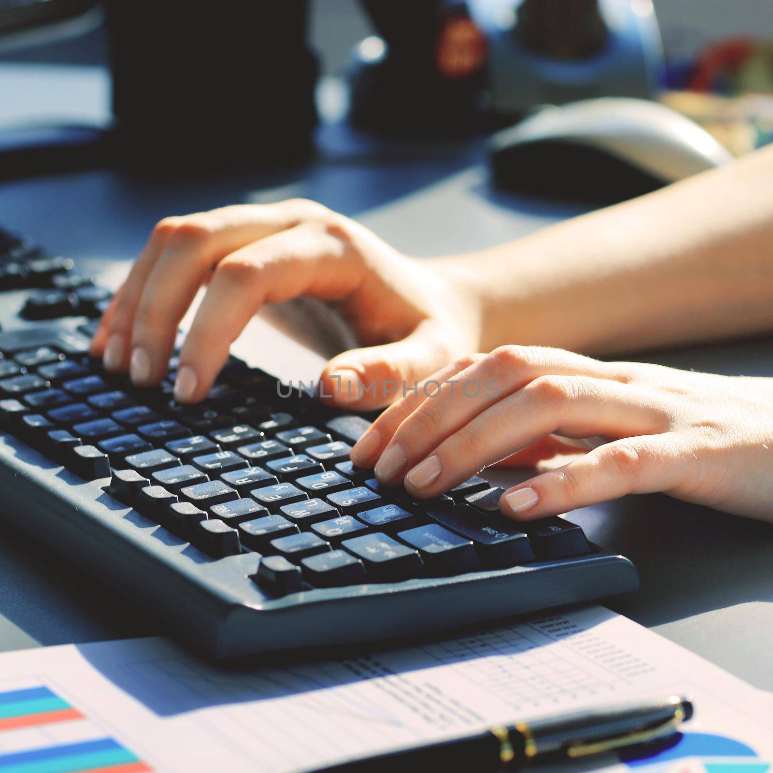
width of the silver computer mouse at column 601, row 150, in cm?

4.8

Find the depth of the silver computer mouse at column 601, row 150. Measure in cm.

73.0

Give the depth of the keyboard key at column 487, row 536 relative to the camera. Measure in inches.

15.0

